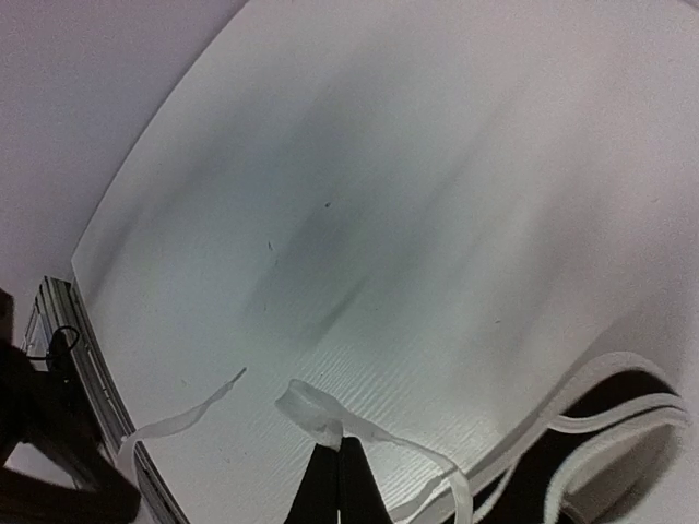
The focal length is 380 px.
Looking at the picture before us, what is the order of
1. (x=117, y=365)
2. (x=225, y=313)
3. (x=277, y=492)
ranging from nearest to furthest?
1. (x=277, y=492)
2. (x=225, y=313)
3. (x=117, y=365)

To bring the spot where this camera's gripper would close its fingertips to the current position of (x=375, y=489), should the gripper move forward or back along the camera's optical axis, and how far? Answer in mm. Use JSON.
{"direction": "back", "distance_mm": 25}

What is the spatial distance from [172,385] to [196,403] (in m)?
0.039

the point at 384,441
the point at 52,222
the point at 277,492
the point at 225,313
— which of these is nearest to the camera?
the point at 384,441

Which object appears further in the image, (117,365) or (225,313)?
(117,365)

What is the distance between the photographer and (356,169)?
0.297 m

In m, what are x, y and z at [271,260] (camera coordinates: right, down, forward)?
(-0.060, -0.002, 0.316)

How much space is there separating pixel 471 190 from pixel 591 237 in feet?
0.297

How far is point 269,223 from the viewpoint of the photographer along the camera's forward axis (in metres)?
0.326

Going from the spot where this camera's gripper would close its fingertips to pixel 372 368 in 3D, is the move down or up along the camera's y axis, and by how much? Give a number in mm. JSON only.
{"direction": "down", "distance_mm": 23}

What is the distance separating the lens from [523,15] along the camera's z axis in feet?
0.838

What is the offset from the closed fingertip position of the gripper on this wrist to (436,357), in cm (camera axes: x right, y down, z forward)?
(6.4, 1.1, 14.7)

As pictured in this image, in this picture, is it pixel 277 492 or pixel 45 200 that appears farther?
pixel 45 200

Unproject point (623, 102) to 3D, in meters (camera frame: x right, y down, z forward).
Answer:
(0.210, -0.120, 0.209)

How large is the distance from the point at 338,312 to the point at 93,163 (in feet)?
1.418

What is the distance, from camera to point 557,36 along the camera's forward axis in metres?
0.239

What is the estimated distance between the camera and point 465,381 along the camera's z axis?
0.748 feet

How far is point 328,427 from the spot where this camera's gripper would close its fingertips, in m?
0.184

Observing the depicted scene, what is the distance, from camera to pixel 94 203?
0.486 m

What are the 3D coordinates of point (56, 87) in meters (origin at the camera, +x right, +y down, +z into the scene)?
(-0.361, -0.221, 0.344)

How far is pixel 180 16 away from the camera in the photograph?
1.316 ft

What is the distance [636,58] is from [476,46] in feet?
0.456

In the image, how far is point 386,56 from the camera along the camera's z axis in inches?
12.18

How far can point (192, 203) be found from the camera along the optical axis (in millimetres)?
380

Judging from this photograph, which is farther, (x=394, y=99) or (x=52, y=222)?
(x=52, y=222)

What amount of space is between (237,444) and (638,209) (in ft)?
1.191

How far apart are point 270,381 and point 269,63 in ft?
1.090
